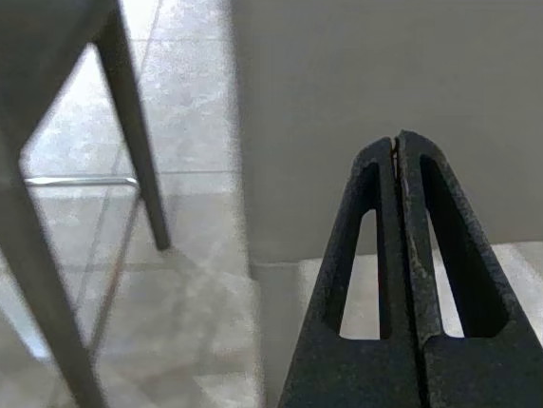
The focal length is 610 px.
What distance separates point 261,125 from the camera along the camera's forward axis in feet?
1.353

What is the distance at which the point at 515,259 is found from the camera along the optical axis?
1206 mm

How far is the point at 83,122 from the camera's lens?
1568mm

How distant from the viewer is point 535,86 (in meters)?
0.399

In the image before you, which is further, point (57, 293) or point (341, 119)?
point (57, 293)

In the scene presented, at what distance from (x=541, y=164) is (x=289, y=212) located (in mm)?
197

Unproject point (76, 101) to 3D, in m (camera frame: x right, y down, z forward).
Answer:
(-0.493, -0.265, 1.630)

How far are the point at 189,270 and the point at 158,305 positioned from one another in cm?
9.4

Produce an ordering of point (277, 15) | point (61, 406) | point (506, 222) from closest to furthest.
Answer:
point (277, 15), point (506, 222), point (61, 406)

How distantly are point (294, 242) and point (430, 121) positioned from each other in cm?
15.0

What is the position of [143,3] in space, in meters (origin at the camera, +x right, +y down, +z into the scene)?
(-0.412, -0.656, 2.039)

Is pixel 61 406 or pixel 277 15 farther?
pixel 61 406

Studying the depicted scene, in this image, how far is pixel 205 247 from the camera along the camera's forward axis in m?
1.254

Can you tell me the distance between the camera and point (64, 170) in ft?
4.710

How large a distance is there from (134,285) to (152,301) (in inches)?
2.09

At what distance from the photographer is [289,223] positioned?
1.576ft

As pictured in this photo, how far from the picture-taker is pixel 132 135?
1036mm

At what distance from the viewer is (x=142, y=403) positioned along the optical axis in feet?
3.353

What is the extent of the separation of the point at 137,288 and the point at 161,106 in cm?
58.7

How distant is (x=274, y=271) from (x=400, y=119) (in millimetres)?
185

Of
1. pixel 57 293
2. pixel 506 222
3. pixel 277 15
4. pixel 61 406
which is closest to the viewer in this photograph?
pixel 277 15

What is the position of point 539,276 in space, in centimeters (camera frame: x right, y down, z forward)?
(53.0, 14.3, 116.8)

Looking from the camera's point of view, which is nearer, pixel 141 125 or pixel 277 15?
pixel 277 15
